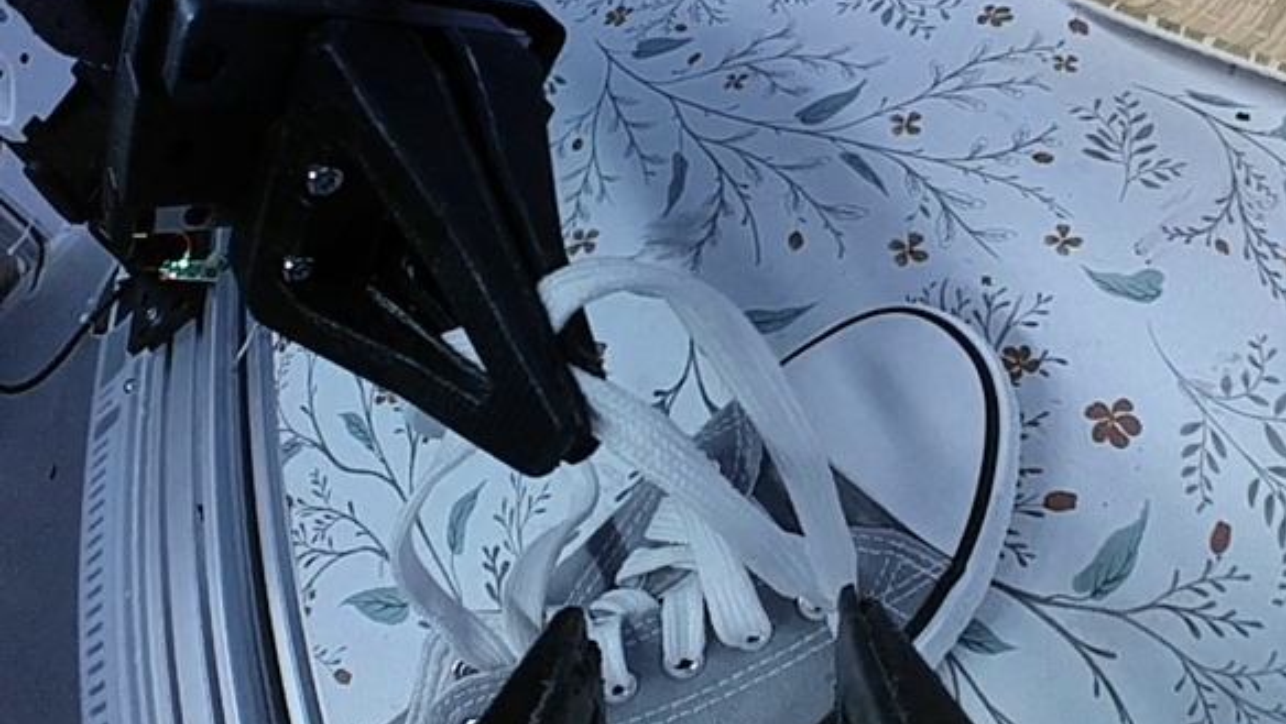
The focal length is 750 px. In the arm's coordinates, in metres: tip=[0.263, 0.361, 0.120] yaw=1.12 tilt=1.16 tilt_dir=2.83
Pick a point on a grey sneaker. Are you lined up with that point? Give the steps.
Grey sneaker: at (903, 392)
Spot straight below the gripper: (818, 686)
Gap right in the picture ~ 0.028 m
Gap up in the picture ~ 0.068 m
Picture right, in the arm's axes = (cos(yaw), sin(yaw)) = (cos(1.12), sin(1.12)) = (0.436, 0.900)
Picture up, in the arm's axes = (-sin(yaw), cos(yaw)) = (-0.900, 0.436)
Move = gap right * picture right + gap up * picture up = 0.028 * (0.436, 0.900) + 0.068 * (-0.900, 0.436) = (-0.049, 0.055) m
New position = tip + move = (0.263, 0.361) + (-0.049, 0.055) = (0.214, 0.416) m
Length of the move = sqrt((-0.049)**2 + 0.055**2) = 0.074 m
Lined up (within 0.02 m)? 0.074 >= 0.02, so no
